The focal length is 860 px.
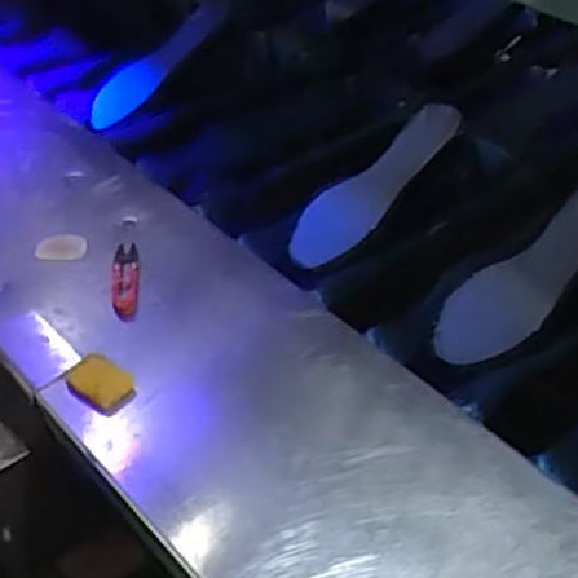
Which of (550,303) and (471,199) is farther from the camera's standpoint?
(471,199)

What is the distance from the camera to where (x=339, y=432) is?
65.2 cm

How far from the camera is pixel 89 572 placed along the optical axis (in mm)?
1285

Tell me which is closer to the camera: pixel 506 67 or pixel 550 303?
pixel 550 303

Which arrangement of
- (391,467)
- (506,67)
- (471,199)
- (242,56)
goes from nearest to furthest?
(391,467)
(471,199)
(242,56)
(506,67)

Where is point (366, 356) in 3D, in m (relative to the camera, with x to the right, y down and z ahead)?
(0.064, 0.055, 0.708)

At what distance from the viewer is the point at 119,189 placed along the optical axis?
0.91 m

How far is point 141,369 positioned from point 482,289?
1.032 ft

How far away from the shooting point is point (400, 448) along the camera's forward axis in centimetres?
63.9

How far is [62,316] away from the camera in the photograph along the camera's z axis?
0.76m

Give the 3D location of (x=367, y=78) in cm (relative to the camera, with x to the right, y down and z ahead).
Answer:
(10.9, -29.0, 117.0)

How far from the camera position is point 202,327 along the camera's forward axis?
75.3 cm

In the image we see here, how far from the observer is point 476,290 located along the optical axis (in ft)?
2.58

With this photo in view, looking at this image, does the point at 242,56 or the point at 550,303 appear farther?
the point at 242,56

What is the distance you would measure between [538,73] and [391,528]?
3.041 feet

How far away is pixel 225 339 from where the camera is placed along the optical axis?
0.74m

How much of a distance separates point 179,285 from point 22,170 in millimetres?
275

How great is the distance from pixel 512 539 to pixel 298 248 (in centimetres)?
41.1

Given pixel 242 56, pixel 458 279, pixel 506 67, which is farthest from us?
pixel 506 67

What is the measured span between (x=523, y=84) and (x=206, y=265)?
2.157 feet

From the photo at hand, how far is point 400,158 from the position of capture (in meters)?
0.91

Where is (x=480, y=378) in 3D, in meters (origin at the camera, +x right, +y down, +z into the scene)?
(0.173, 0.081, 0.771)

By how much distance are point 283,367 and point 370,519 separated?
0.16m
